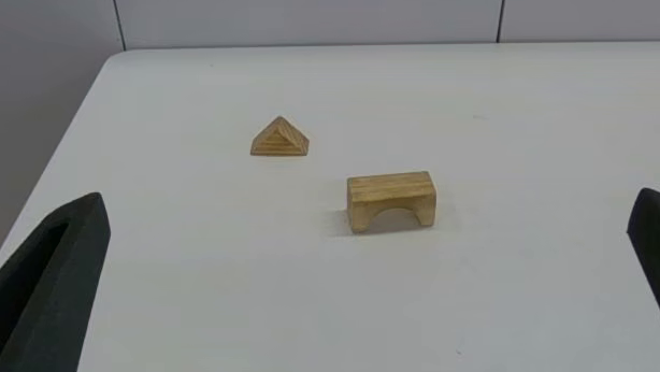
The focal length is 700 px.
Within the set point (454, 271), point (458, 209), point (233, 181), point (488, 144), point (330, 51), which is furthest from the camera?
point (330, 51)

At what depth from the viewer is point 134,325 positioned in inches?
16.90

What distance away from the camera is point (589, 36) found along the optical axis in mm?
748

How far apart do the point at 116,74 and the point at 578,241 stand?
18.60 inches

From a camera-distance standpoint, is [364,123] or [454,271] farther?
[364,123]

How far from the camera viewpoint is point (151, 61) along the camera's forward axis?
2.391 feet

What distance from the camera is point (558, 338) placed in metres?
0.416

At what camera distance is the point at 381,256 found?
47.7cm

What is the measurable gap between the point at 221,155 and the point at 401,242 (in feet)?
0.591

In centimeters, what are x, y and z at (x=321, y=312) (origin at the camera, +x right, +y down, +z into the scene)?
(-0.5, 8.0, 43.6)

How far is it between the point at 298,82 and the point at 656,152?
12.88 inches

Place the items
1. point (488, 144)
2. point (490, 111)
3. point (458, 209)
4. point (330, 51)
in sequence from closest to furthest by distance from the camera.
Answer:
point (458, 209)
point (488, 144)
point (490, 111)
point (330, 51)

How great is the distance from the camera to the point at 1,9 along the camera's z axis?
736 mm

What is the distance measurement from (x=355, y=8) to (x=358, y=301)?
1.264 feet

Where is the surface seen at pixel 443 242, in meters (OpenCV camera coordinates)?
(0.080, 0.040, 0.489)

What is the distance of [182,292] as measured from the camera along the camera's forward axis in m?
0.452

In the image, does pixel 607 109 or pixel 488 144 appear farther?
pixel 607 109

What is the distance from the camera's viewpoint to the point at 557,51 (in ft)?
2.398

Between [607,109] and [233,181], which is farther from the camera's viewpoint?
[607,109]

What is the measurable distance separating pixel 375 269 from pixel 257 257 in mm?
82

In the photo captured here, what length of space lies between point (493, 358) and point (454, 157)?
212mm

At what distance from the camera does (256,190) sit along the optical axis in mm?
541

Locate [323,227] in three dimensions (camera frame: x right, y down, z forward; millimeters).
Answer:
(-5, 31, 505)
